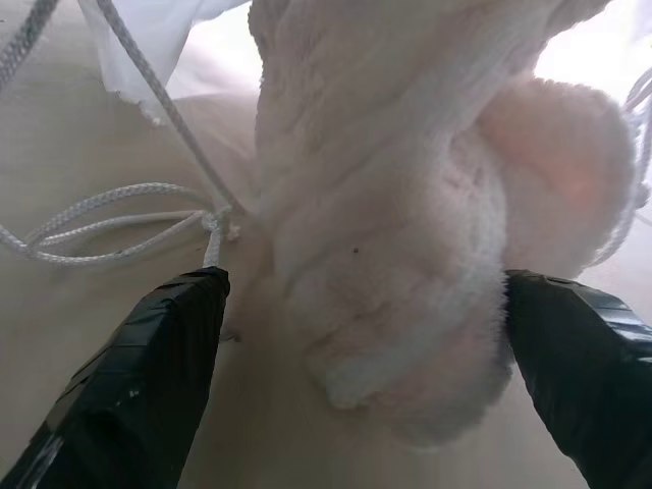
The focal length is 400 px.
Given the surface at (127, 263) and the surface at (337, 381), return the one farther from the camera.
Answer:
surface at (127, 263)
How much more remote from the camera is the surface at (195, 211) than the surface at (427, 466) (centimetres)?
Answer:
3.9
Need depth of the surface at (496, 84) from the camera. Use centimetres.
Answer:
7.7
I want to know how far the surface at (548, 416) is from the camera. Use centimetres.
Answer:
7.6
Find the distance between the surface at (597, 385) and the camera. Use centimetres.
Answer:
6.8
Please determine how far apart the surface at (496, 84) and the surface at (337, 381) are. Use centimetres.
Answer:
6.8
